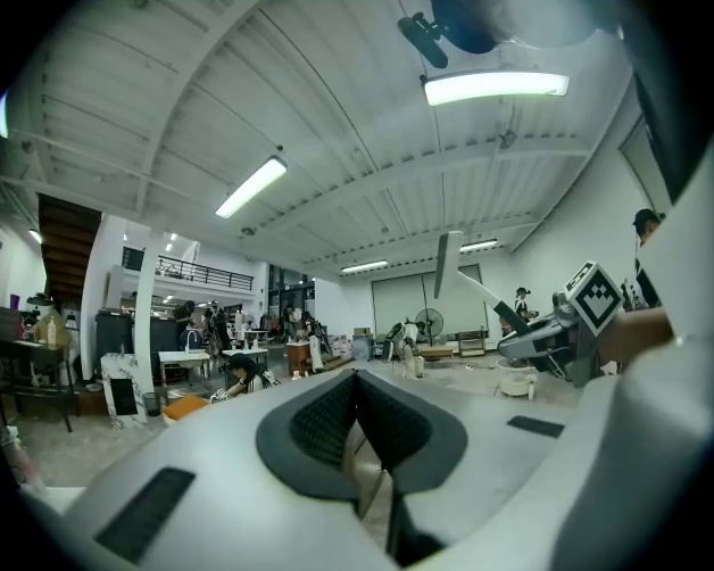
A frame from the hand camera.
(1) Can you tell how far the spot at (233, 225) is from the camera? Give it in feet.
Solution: 8.3
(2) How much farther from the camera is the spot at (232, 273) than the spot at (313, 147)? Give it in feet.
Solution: 17.4
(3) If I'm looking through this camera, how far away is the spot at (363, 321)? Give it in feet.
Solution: 18.6
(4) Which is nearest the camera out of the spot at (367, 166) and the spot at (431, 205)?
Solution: spot at (367, 166)
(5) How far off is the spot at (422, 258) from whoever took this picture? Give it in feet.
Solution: 16.6
